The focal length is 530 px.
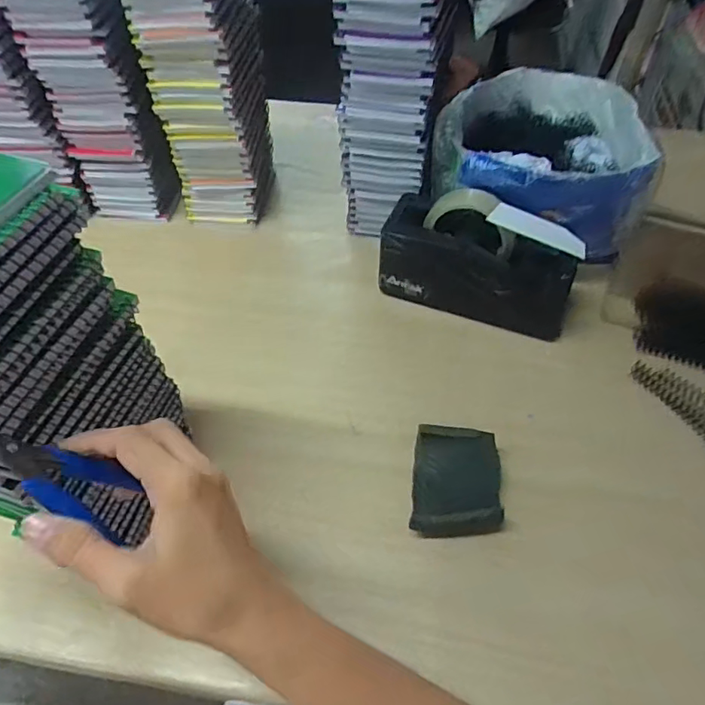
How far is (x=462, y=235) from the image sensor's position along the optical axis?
545 mm

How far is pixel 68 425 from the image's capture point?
32.1 centimetres

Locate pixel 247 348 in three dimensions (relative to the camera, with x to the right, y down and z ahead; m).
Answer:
(-0.112, -0.005, 0.564)

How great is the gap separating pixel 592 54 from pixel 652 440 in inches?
94.52

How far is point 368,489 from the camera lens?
462 mm

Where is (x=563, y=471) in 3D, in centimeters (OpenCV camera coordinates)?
(19.1, 10.8, 47.7)

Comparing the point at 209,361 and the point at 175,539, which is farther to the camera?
the point at 209,361

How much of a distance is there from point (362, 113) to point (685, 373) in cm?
42.6

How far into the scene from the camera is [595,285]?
0.617m

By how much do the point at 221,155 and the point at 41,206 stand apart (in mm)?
393

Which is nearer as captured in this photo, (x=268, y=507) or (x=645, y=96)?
(x=268, y=507)

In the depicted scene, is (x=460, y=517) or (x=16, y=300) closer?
(x=16, y=300)

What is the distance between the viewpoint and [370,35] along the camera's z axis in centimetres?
48.4

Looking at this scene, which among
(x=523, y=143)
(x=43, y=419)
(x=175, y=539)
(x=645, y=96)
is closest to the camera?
(x=175, y=539)

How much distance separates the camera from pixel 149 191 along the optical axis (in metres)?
0.680

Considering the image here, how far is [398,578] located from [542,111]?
0.596 meters

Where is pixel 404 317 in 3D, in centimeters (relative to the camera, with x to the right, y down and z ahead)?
(5.9, -4.0, 60.3)

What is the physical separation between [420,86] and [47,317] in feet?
1.303

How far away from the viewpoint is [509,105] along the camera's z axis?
67.8cm

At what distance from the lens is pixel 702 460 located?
1.614 feet

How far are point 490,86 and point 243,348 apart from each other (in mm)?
472

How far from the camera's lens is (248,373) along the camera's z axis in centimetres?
54.1

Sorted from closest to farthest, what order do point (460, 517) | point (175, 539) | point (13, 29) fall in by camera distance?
1. point (175, 539)
2. point (460, 517)
3. point (13, 29)
